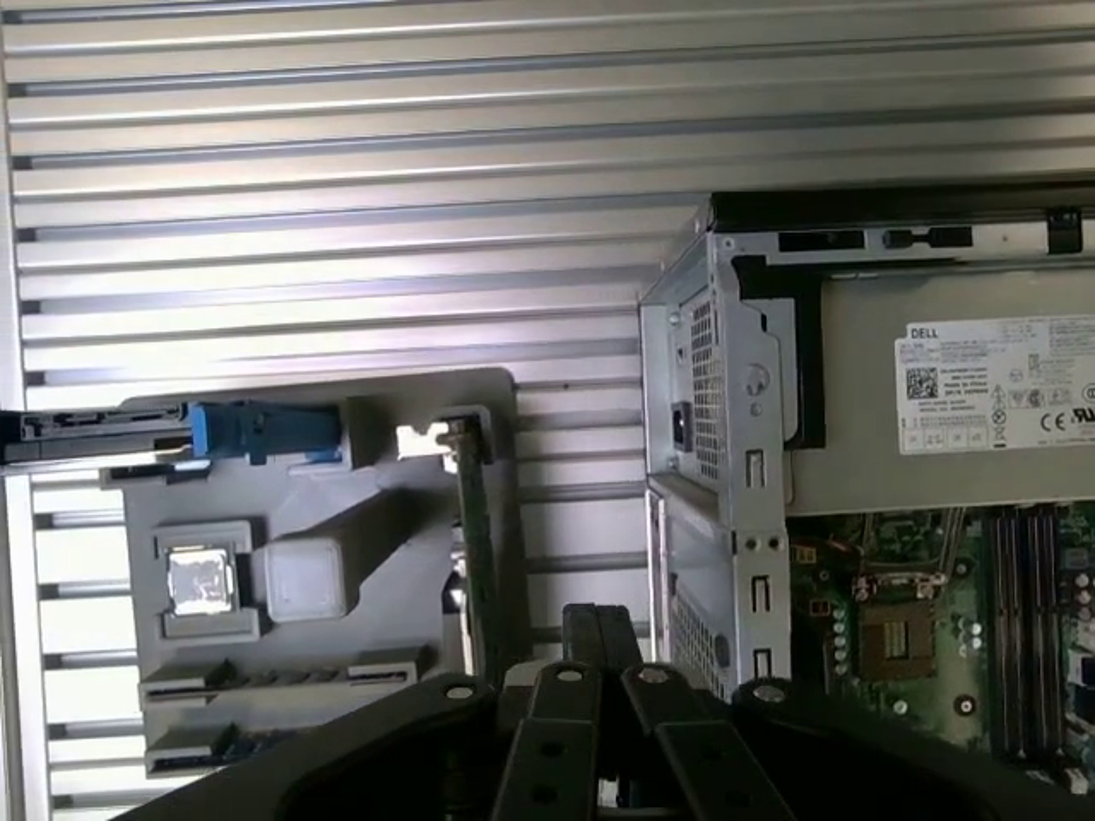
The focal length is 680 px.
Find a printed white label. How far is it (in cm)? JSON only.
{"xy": [986, 383], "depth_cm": 21.6}
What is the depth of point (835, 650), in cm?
35.7
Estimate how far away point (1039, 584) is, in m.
0.356
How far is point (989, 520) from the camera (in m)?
0.356
